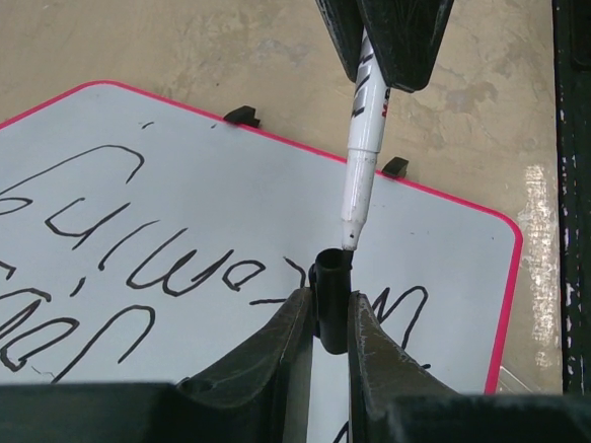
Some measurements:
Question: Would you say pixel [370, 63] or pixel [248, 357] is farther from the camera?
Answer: pixel [370, 63]

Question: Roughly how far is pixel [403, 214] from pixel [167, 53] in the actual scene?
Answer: 0.322 m

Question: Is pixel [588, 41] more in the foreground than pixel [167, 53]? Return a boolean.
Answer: true

